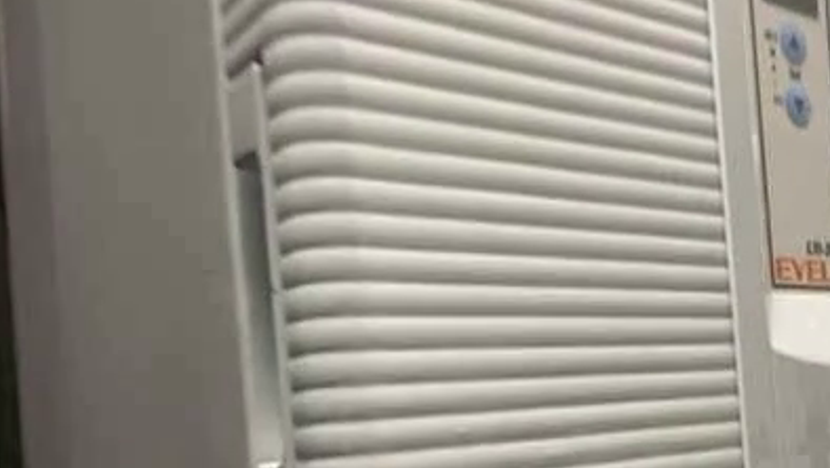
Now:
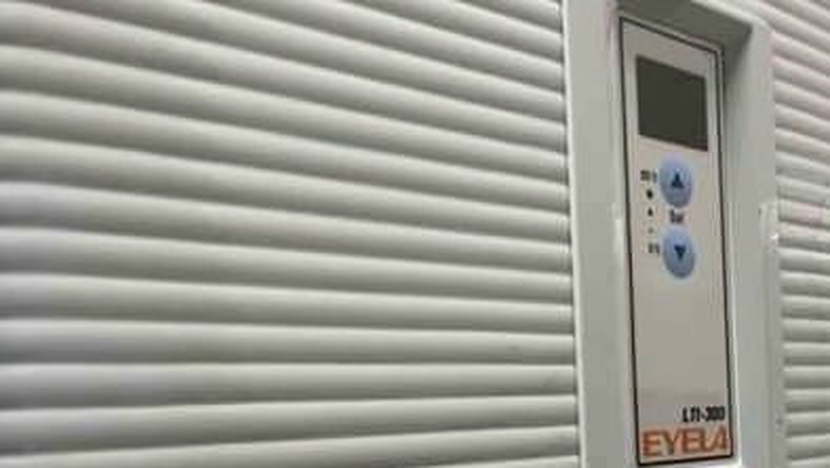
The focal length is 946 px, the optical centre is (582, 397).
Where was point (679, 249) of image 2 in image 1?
[798, 102]
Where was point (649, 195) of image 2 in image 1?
[772, 52]
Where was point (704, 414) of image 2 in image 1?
[824, 249]
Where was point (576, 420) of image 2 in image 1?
[719, 238]
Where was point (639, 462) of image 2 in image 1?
[774, 284]
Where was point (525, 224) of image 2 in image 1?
[675, 65]
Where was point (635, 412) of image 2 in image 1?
[769, 242]
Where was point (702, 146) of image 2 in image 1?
[813, 13]
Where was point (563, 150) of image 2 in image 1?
[703, 6]
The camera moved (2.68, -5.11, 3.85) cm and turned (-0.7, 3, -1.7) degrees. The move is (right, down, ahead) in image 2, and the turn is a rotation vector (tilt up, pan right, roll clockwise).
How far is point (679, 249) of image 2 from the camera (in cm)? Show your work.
In image 1: (798, 102)
Lens distortion: small
With the camera's turn undone = (798, 102) rotated by (0.7, -3, 1.7) degrees = (756, 98)
Parallax in y = 98 - 249 = -151 px
Pixels from centre = 98 - 397 = -299 px
Depth = (focal length · move down - pixels from centre · move ahead) / parallax = (946 · (-5.11) - (-299) · 3.85) / (-151) = (-4834.06 - (-1151.15)) / (-151) = -3682.91 / (-151) = 24.4 cm
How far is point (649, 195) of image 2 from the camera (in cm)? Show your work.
In image 1: (772, 52)
Lens distortion: small
With the camera's turn undone = (772, 52) rotated by (0.7, -3, 1.7) degrees = (732, 47)
Parallax in y = 47 - 195 = -148 px
Pixels from centre = 47 - 397 = -350 px
Depth = (focal length · move down - pixels from centre · move ahead) / parallax = (946 · (-5.11) - (-350) · 3.85) / (-148) = (-4834.06 - (-1347.5)) / (-148) = -3486.56 / (-148) = 23.6 cm
